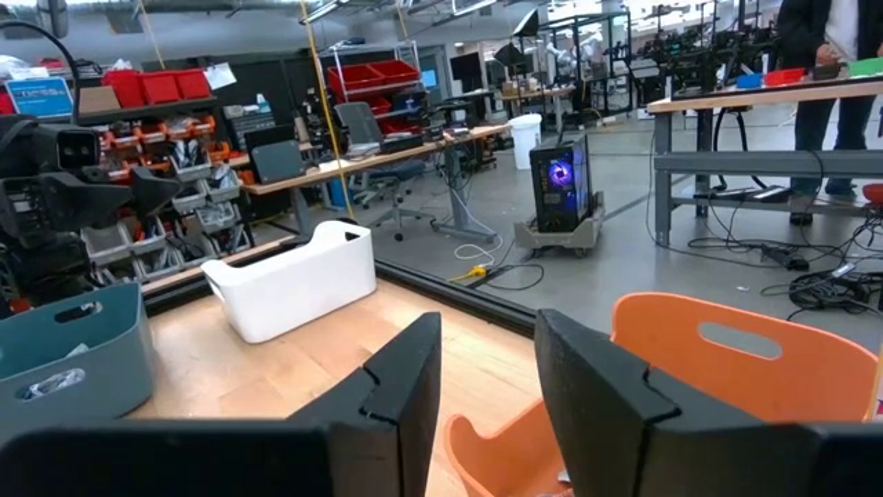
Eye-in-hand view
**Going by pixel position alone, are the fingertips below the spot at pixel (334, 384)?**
no

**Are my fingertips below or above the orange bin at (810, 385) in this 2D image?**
above

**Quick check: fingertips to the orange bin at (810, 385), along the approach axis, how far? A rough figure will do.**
11 cm

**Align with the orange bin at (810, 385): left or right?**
right

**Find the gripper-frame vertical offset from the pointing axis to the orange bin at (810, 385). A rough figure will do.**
down 10 cm

